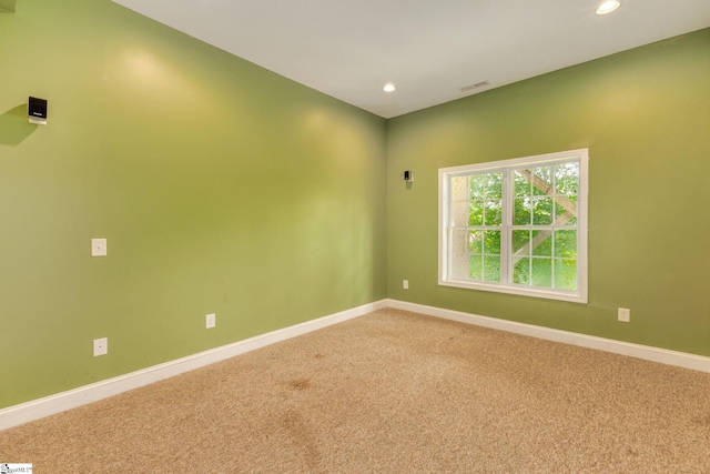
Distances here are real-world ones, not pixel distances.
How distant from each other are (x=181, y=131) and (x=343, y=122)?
1.98m

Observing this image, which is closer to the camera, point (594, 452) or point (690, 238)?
point (594, 452)

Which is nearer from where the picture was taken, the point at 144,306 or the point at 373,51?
the point at 144,306

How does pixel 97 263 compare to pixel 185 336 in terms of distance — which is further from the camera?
pixel 185 336

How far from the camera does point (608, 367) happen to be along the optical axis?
2.61 m

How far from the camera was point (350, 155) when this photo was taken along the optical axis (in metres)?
4.09

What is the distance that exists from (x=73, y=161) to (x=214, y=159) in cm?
96

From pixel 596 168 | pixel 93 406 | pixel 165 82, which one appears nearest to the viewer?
pixel 93 406

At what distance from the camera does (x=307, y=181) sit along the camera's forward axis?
3584 mm

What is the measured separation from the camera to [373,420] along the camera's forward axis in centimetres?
193

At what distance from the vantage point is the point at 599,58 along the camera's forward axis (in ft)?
9.71

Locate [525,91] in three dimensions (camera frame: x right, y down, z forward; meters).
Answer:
(1.85, -1.58, 3.42)

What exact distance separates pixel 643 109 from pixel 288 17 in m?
3.14

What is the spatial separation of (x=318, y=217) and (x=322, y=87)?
1475mm

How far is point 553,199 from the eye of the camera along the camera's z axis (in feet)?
11.1

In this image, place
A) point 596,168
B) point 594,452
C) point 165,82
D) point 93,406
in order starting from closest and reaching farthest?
point 594,452 → point 93,406 → point 165,82 → point 596,168

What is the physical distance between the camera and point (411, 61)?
3.02 metres

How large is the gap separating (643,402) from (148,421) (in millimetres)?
3203

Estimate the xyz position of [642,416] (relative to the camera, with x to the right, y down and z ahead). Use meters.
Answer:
(1.77, 1.11, 1.94)

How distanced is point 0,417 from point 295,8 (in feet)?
10.5

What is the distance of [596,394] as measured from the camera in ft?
7.22

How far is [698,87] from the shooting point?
2578 mm

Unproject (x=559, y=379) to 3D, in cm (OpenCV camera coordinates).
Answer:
(158, 110, 243)
